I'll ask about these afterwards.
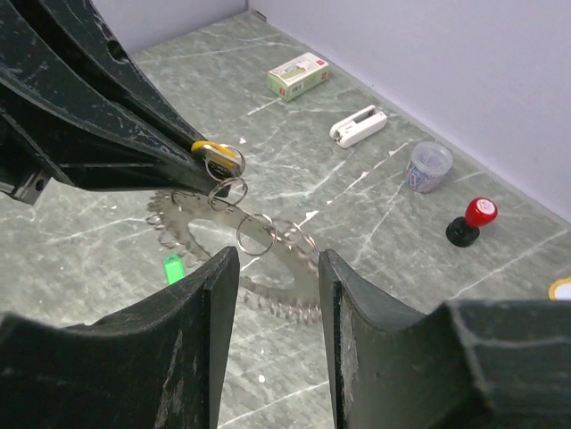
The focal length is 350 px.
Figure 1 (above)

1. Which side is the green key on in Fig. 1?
Left
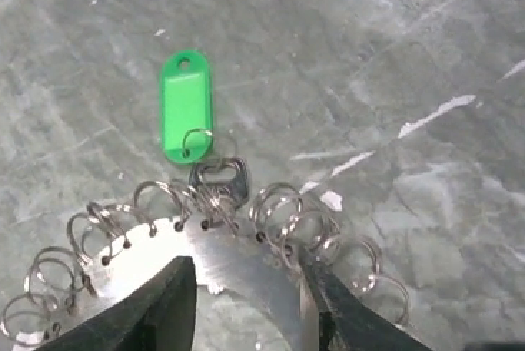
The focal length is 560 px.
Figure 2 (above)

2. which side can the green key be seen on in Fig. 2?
Left
